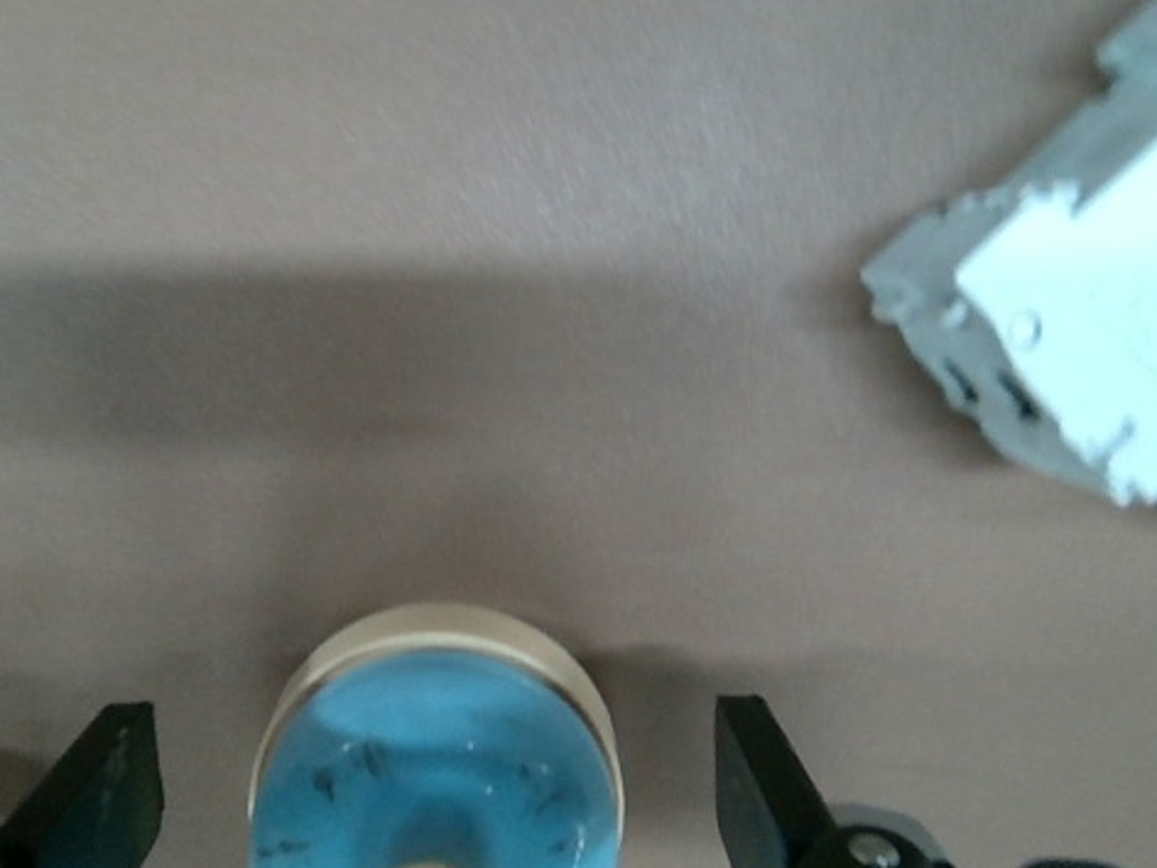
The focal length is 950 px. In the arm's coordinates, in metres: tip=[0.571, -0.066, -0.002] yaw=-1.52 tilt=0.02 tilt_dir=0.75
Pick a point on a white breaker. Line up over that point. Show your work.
White breaker: at (1089, 305)
Spot straight below the gripper: (435, 717)
Offset right in the image ~ 0.090 m
Offset up in the image ~ 0.071 m
Image right, in the arm's axes = (cos(yaw), sin(yaw)) = (cos(-1.52), sin(-1.52)) = (0.051, -0.999)
Image up, in the arm's axes = (-sin(yaw), cos(yaw)) = (0.999, 0.051)
Move = offset right * image right + offset up * image up = 0.090 * (0.051, -0.999) + 0.071 * (0.999, 0.051) = (0.076, -0.086) m
New position = tip + move = (0.571, -0.066) + (0.076, -0.086) = (0.647, -0.152) m
Length of the move = sqrt(0.076**2 + (-0.086)**2) = 0.115 m
Lined up before the move (within 0.02 m)? 0.115 >= 0.02, so no
